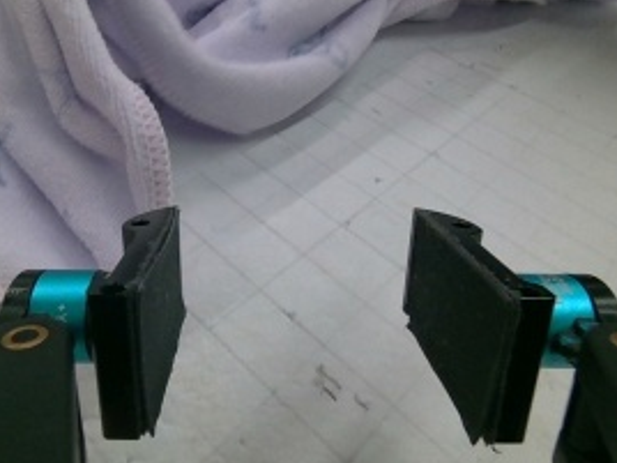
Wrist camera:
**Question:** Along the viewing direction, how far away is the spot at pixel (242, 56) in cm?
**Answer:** 18.8

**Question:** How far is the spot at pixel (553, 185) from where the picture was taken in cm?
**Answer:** 20.6

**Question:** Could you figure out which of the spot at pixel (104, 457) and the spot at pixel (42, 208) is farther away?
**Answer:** spot at pixel (42, 208)

